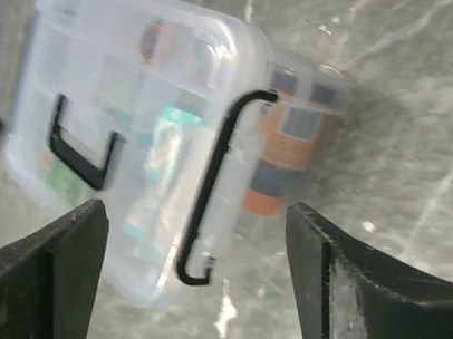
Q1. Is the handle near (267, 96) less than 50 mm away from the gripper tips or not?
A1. no

